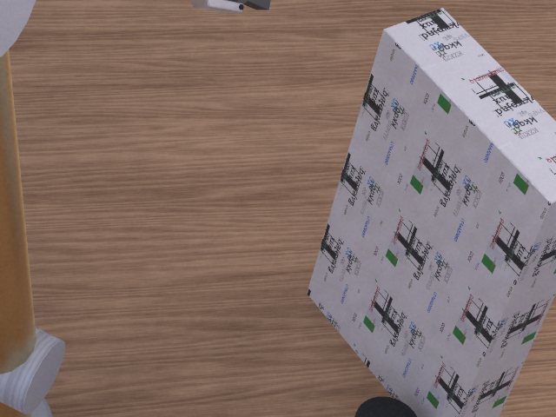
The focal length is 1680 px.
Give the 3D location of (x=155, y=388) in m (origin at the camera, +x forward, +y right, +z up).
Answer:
(1.315, -0.096, -0.141)

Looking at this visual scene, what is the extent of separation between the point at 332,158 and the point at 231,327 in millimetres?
223

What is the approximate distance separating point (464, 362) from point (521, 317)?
6.3cm

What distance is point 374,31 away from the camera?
1.640 m

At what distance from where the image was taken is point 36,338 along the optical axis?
1.154 meters

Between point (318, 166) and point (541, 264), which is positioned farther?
point (318, 166)

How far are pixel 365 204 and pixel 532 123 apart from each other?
183 mm

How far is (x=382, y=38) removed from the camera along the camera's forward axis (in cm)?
118.9

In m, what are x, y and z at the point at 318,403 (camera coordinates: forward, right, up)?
(1.332, 0.032, -0.155)

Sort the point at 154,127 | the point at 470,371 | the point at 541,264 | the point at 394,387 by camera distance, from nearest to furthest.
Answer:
1. the point at 541,264
2. the point at 470,371
3. the point at 394,387
4. the point at 154,127

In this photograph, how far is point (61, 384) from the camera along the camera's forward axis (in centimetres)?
130.2

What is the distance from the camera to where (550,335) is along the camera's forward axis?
1.419m

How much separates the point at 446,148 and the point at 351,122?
38.4cm

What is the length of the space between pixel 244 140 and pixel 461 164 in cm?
38.4

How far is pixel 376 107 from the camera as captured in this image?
1225 millimetres

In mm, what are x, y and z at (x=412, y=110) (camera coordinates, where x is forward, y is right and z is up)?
(1189, 95, 69)

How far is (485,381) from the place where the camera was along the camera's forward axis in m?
1.258

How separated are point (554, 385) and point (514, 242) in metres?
0.278

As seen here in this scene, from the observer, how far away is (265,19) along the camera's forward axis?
1625mm

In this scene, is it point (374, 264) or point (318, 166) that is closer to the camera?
point (374, 264)

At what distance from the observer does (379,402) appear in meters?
1.293

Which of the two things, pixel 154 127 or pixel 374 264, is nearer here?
pixel 374 264

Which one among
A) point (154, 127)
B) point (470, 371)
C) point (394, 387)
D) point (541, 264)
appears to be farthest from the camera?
point (154, 127)
